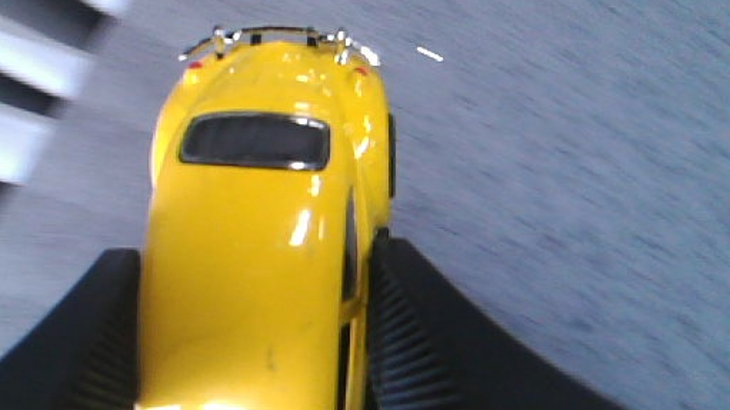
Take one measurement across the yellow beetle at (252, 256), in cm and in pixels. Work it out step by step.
True size ≈ 3.5 cm
Edges: (145, 252), (367, 261)
Size in the image = sqrt((367 - 145)^2 + (261 - 252)^2) = 222 px
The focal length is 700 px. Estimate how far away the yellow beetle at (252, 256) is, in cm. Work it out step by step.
Depth = focal length * true size / size in the image = 700 * 3.5 / 222 = 11.0 cm
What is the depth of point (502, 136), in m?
0.316
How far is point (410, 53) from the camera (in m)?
0.356
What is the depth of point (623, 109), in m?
0.288
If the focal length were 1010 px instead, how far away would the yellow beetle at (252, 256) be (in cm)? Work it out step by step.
Depth = focal length * true size / size in the image = 1010 * 3.5 / 222 = 15.9 cm
